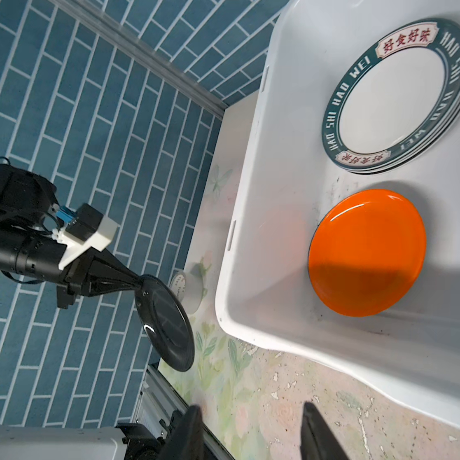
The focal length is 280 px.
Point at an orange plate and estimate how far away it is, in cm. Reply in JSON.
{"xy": [367, 251], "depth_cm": 35.1}
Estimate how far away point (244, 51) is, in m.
0.62
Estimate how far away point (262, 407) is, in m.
0.44
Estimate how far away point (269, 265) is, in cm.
37.0
